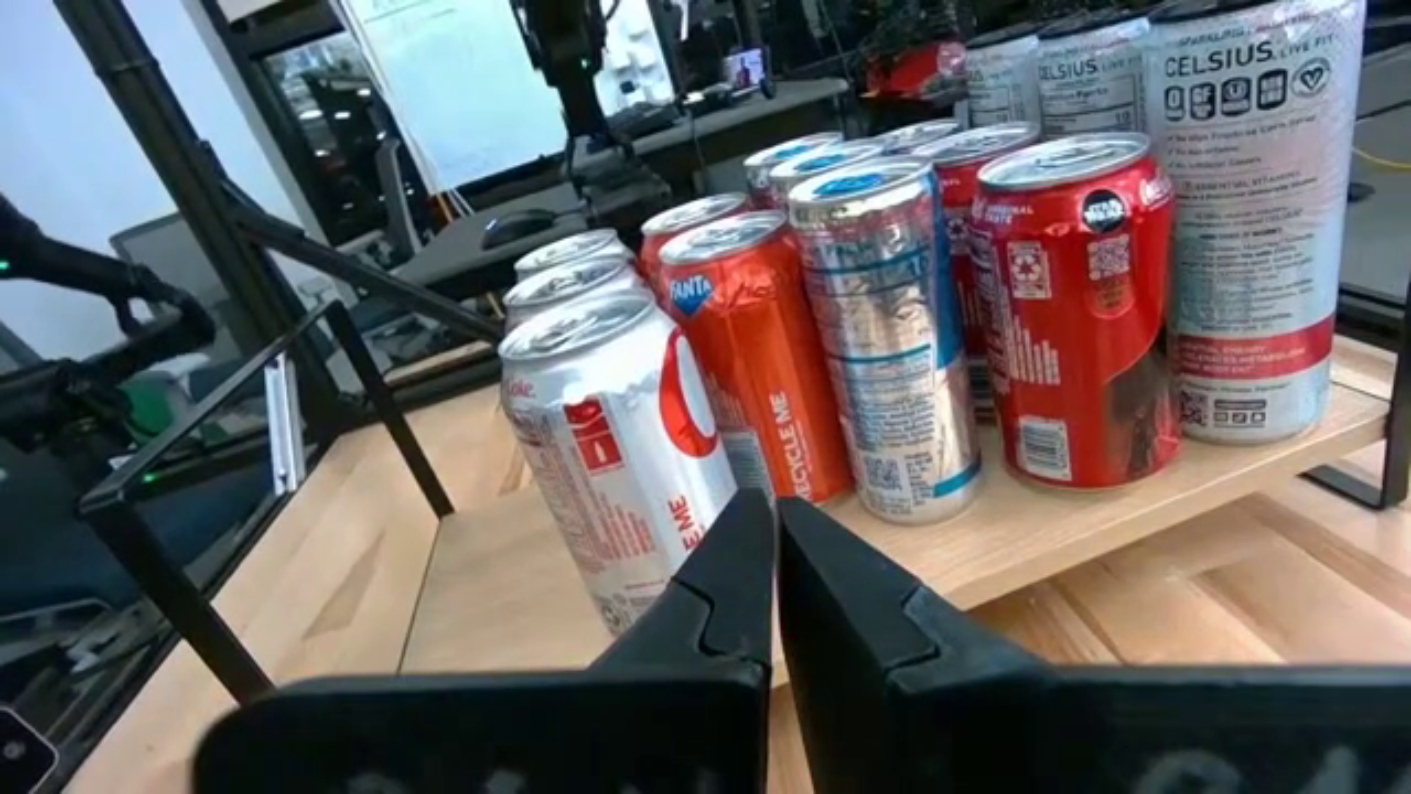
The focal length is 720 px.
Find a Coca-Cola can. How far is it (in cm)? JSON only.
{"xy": [1070, 217], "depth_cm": 22.3}
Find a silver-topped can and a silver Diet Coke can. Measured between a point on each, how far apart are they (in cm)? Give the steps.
Silver-topped can: pixel (865, 210), depth ≈ 23.6 cm
Silver Diet Coke can: pixel (600, 387), depth ≈ 21.4 cm
Gap across the image ≈ 10.2 cm
Depth gap = 23.6 - 21.4 = 2.2 cm
Straight-line distance = √(gap across the image² + depth gap²) = √(10.2² + 2.2²) = 10.4 cm
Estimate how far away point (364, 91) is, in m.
3.340
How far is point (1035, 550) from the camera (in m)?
0.257
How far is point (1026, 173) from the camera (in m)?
0.239
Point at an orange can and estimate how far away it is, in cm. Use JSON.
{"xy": [733, 276], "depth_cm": 26.5}
